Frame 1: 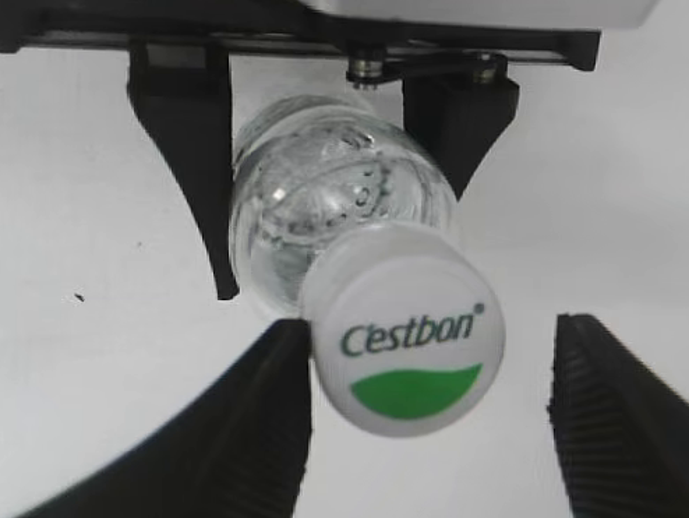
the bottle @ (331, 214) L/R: Left
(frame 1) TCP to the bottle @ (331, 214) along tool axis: 1.5 inches
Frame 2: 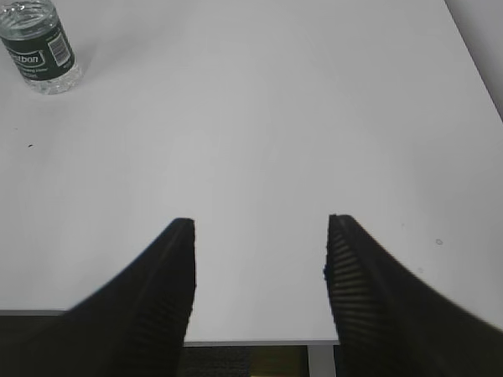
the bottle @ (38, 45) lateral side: Left
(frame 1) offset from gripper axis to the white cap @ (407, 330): Left: 0.2 inches, up: 0.7 inches
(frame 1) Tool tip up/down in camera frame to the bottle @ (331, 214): Up
